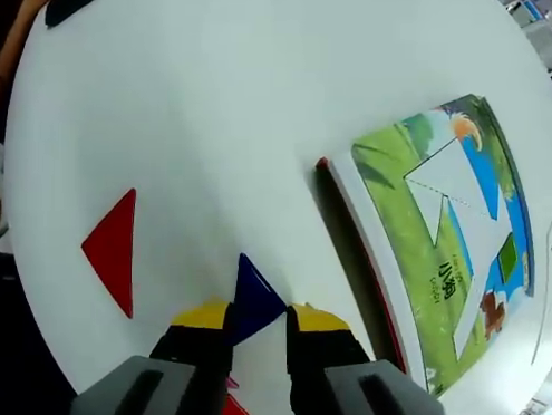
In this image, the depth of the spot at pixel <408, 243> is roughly 11.1 cm.
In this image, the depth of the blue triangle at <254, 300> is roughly 12.6 cm.
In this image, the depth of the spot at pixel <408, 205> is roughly 11.4 cm.
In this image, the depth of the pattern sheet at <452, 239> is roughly 11.3 cm.
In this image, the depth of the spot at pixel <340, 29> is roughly 14.4 cm.
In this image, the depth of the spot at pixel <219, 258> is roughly 12.6 cm.
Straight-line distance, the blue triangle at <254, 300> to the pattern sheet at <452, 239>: 12.4 cm.
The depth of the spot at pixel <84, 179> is 12.3 cm.
